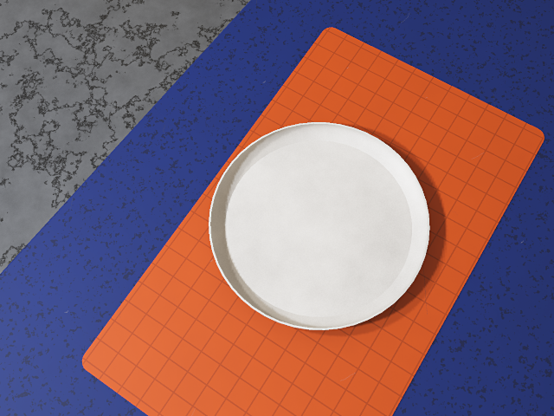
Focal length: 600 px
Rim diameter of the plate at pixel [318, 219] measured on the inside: 6.4 in
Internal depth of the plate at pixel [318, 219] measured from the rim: 0.4 in
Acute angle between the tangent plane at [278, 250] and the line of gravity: 90°
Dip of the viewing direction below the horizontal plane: 69°
